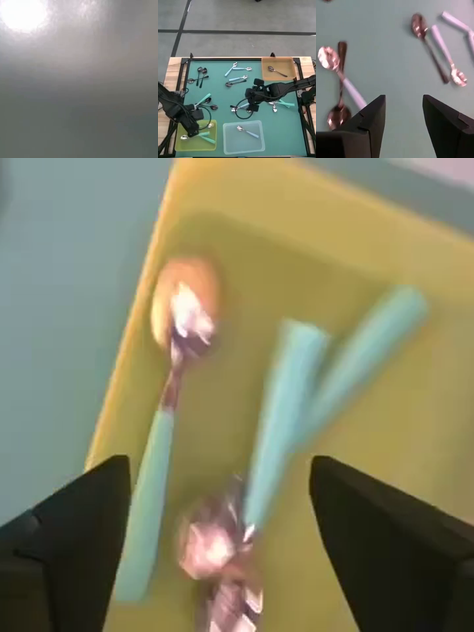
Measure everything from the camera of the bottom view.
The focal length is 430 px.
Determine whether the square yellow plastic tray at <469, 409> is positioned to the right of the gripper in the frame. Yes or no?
yes

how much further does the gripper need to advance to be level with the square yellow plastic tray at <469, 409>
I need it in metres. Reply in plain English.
Along where the gripper points, the separation between its tips and the square yellow plastic tray at <469, 409> is 0.108 metres.

